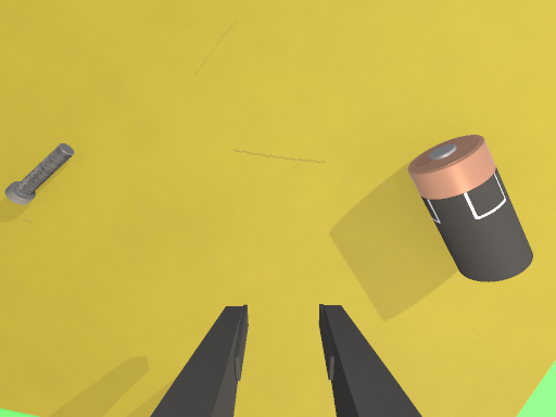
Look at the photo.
Checking: how far is the battery located at column 471, row 209 from my camera right now? Answer: 0.11 m
depth from camera for pixel column 121, row 62 Answer: 0.12 m
How far from the camera would you say the bolt located at column 38, row 175 is? Answer: 0.12 m
dist the bolt located at column 38, row 175 to the battery located at column 471, row 209? Answer: 0.16 m
What's the depth to pixel column 245, row 202? Answer: 0.13 m
Range to pixel column 340, row 42? Answer: 0.11 m
For this image, determine the depth of pixel column 455, row 101. Answer: 0.12 m
Taking depth into account, what's the distance between pixel column 455, row 101 and pixel column 121, row 62? Answer: 0.13 m
